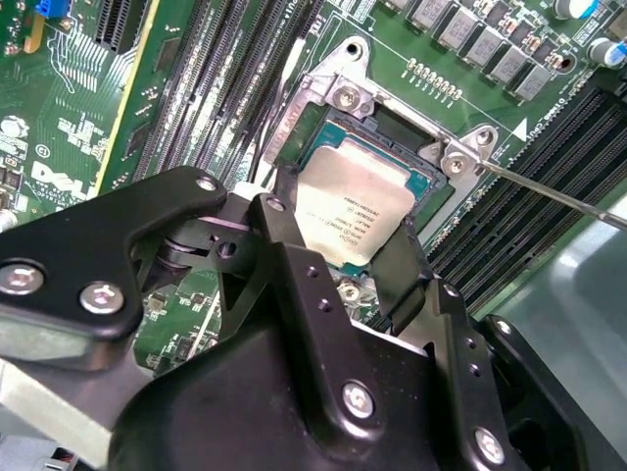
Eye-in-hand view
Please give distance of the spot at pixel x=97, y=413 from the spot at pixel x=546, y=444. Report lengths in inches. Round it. 4
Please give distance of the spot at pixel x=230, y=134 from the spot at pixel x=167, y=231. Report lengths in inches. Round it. 2
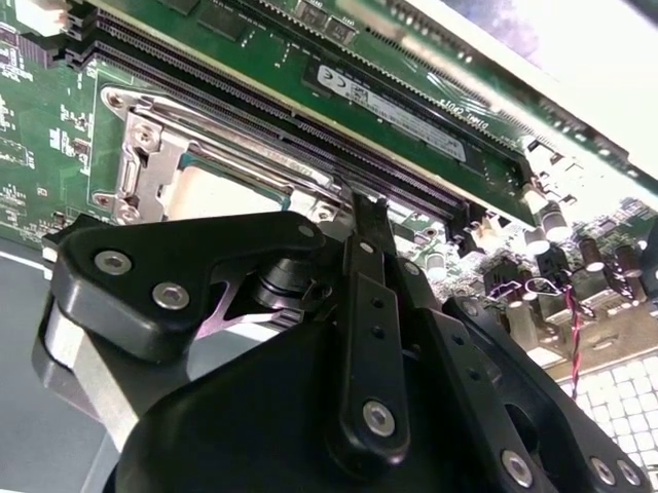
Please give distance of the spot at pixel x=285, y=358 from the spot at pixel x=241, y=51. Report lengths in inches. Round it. 3
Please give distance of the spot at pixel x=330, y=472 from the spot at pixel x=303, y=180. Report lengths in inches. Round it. 4
